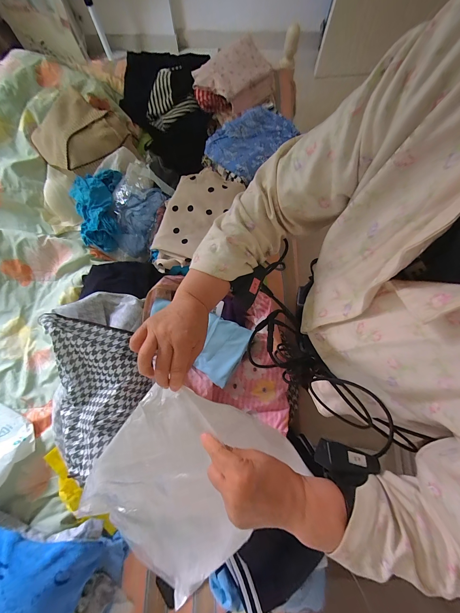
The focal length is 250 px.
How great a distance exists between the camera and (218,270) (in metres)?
0.342

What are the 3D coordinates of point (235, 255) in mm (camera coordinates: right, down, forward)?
(7, -69, 342)

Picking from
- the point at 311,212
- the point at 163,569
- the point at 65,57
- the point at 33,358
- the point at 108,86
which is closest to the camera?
the point at 311,212

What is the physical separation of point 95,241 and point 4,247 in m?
0.292

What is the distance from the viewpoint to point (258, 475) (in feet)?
0.846

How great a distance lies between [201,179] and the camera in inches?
26.92

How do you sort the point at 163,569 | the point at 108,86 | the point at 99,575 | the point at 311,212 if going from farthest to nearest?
1. the point at 108,86
2. the point at 99,575
3. the point at 163,569
4. the point at 311,212

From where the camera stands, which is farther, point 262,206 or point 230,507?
point 262,206

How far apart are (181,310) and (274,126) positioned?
0.699m

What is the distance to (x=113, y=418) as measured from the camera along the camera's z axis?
0.556 metres

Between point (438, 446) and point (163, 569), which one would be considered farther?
point (163, 569)

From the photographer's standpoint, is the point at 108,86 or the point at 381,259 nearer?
the point at 381,259

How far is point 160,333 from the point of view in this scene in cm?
30.6

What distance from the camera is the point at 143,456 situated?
358mm

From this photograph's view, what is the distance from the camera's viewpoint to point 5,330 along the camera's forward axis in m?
0.762

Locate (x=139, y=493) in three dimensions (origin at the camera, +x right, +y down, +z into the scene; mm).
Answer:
(-144, 296, 397)

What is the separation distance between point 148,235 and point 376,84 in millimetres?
719

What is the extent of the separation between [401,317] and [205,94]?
1.022 metres

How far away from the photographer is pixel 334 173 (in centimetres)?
26.3

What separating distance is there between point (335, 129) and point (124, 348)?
616 millimetres

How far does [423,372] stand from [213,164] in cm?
81.5

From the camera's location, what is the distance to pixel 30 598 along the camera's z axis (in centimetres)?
47.8

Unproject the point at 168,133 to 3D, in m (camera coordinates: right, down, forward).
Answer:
(-0.236, -0.663, 0.960)
